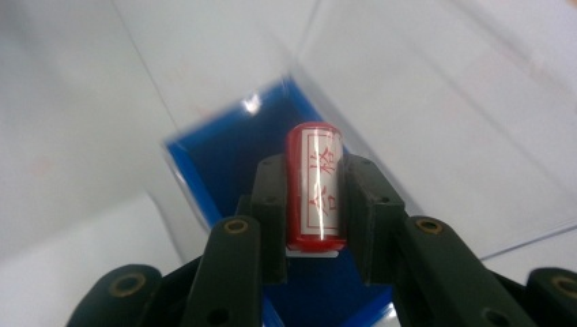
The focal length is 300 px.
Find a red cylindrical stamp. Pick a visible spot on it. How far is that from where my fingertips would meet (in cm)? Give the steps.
Where the fingertips would meet: pixel (311, 180), depth ≈ 11.2 cm
Red cylindrical stamp: pixel (315, 233), depth ≈ 8.8 cm
Ahead = object depth − fingertip depth = 8.8 − 11.2 = -2.4 cm
Right of the fingertips ≈ -0.1 cm
Down from the fingertips ≈ 1.4 cm
Distance = √(ahead² + right² + down²) = √((-2.4)² + (-0.1)² + 1.4²) = 2.8 cm
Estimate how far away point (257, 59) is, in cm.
20.4
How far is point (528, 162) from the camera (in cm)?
17.5
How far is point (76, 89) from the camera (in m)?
0.20
